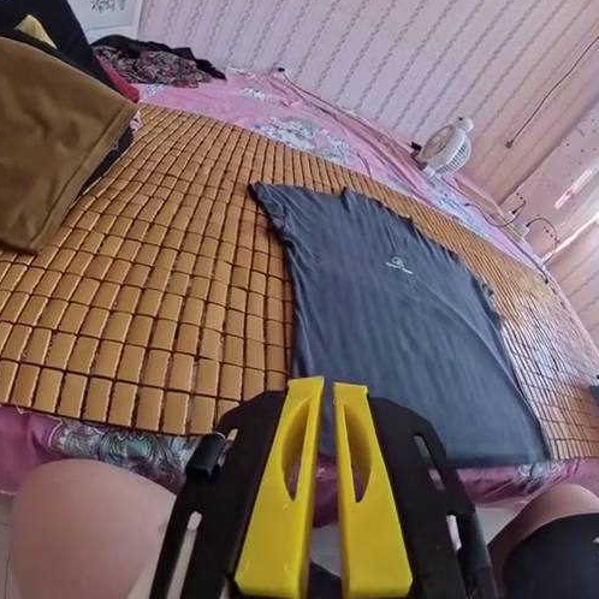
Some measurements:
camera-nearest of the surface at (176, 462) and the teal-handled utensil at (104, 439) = Not in this picture
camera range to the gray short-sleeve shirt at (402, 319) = 0.533 m
